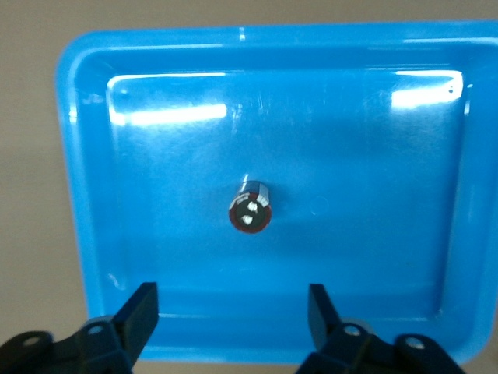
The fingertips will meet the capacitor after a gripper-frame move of 0.9 cm to the right, 4.4 cm up and 4.7 cm forward.
